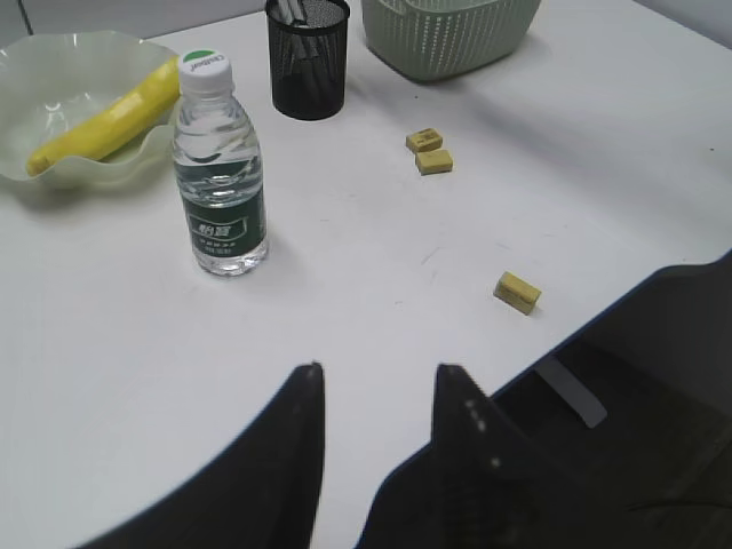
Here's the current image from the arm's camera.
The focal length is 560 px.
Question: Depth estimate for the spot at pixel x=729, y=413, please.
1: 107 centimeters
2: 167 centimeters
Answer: 1: 107 centimeters

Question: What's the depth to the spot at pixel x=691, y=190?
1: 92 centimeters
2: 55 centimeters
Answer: 2: 55 centimeters

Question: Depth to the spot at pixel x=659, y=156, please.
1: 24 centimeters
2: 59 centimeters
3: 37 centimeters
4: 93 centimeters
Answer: 2: 59 centimeters

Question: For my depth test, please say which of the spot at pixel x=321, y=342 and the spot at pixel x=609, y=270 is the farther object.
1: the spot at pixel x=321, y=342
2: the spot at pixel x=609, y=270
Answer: 2: the spot at pixel x=609, y=270

